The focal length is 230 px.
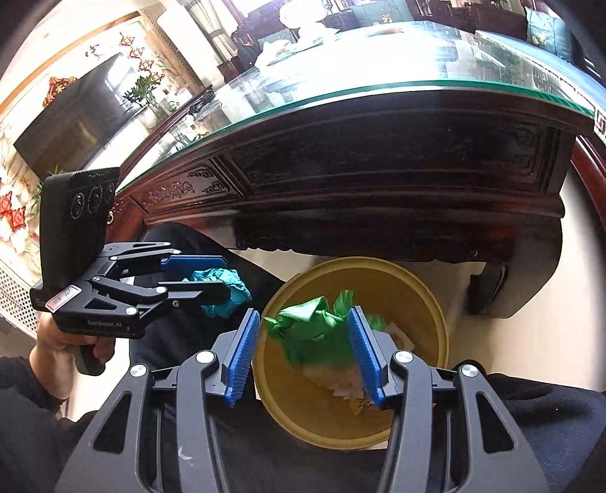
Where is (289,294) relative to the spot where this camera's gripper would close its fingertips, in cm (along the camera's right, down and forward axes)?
(-2.0, 3.0, 24.7)

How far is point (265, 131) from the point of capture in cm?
22.7

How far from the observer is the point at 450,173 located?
0.202 m

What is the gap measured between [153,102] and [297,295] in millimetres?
2600

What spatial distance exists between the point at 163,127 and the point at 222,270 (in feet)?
6.509

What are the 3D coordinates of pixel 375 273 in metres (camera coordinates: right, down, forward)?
(0.116, 0.031, 0.349)

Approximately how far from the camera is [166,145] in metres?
0.442

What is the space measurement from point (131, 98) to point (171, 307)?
8.564 ft

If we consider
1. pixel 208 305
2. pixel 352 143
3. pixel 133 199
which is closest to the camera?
pixel 208 305

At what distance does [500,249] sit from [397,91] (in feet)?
0.787

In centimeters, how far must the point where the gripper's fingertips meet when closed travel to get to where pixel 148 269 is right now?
14.9

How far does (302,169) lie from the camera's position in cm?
27.8

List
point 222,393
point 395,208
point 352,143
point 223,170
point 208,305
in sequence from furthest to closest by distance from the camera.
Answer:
point 223,170 > point 395,208 > point 352,143 > point 208,305 > point 222,393

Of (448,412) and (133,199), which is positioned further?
(133,199)

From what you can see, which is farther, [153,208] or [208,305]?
[153,208]

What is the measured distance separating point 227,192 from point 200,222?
0.150 m

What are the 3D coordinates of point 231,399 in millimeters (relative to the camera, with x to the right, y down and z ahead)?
(-24, 50, 66)

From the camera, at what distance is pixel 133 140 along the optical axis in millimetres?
1687

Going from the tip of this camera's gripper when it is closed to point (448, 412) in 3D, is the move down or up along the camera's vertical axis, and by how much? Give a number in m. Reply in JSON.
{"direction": "down", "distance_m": 0.021}

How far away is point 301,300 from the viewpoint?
1.281 ft

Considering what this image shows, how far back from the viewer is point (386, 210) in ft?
0.907

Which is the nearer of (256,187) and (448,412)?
(448,412)

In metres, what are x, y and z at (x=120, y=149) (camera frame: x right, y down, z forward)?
(-1.766, -1.014, 1.579)

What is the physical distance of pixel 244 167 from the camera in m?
0.308

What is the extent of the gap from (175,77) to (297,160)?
2.997 m

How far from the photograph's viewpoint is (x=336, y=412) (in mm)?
383

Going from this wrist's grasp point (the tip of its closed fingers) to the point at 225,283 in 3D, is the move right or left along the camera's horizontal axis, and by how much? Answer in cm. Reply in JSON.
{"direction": "left", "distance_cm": 5.4}
